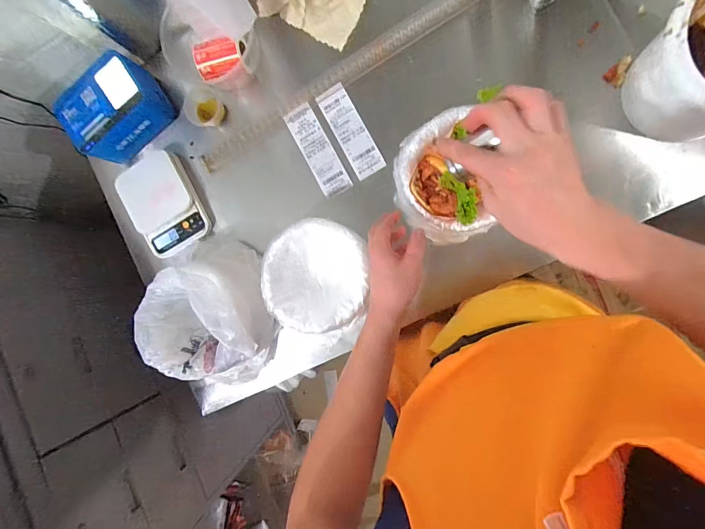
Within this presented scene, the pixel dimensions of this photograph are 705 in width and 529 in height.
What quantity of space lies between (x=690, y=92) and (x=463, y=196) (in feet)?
0.93

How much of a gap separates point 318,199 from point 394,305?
0.32 m

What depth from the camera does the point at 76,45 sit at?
0.62 m

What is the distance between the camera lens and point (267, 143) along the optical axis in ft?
2.21

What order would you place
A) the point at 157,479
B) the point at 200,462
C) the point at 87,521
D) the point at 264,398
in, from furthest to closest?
the point at 264,398 → the point at 200,462 → the point at 157,479 → the point at 87,521

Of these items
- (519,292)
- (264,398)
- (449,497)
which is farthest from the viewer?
(264,398)

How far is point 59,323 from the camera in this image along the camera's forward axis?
0.81 m

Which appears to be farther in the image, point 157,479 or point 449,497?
point 157,479

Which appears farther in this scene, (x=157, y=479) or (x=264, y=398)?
(x=264, y=398)

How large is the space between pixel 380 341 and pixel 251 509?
106.1 centimetres

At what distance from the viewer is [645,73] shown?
0.48 meters

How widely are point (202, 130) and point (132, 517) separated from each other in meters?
0.81

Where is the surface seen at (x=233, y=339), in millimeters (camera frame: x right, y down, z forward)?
(-182, 115, 543)

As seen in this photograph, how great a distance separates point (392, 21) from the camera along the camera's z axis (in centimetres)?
60.6

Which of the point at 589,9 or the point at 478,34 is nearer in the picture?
the point at 589,9

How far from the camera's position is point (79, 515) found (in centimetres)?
64.9

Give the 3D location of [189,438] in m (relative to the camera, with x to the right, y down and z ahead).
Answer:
(-0.426, 0.456, 0.923)

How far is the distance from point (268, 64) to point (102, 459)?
2.851 ft

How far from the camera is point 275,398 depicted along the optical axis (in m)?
1.33

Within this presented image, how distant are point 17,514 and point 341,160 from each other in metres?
0.78

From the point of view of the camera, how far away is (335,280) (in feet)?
1.80

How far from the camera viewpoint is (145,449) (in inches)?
31.95

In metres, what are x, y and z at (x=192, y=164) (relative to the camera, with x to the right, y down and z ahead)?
(-0.320, -0.201, 0.707)
